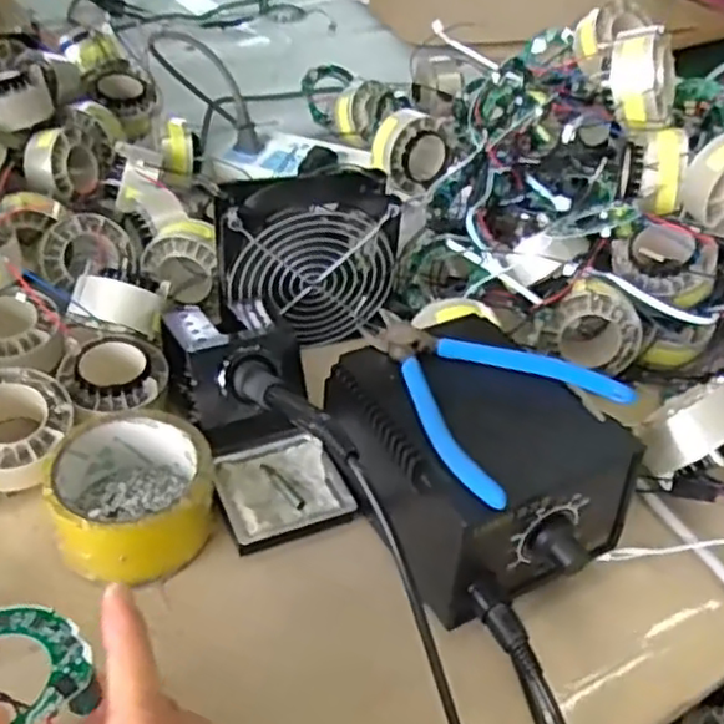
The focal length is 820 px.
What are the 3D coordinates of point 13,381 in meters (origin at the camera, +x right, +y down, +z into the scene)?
(-0.203, 0.012, 0.475)

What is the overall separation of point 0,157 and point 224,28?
53.6cm

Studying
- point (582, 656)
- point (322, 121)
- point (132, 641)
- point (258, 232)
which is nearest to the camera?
point (132, 641)

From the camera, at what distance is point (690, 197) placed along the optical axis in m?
0.537

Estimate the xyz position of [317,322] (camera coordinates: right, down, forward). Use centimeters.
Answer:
(-3.2, -2.8, 57.3)

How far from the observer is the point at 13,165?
64.9cm

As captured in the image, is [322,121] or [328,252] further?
[322,121]

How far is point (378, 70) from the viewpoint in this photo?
39.83 inches

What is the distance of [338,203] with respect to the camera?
0.565 m

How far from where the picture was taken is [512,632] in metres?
0.389

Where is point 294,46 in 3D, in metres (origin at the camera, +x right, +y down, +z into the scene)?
(-0.086, -0.403, 1.037)

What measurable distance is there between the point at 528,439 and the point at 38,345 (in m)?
0.322

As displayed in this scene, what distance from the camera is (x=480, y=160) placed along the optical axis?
0.599 m

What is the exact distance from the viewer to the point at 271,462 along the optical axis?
48.5cm

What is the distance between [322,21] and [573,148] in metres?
0.588

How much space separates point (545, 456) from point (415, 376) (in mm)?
81

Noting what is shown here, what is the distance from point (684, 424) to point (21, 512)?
0.382 m

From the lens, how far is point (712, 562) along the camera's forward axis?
0.455 meters

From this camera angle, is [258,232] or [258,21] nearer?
[258,232]

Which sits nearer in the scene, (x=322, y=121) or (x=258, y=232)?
(x=258, y=232)

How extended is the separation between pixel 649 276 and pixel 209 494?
1.067 ft

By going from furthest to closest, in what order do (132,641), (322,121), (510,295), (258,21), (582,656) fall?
1. (258,21)
2. (322,121)
3. (510,295)
4. (582,656)
5. (132,641)

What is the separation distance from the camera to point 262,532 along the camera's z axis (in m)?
0.444
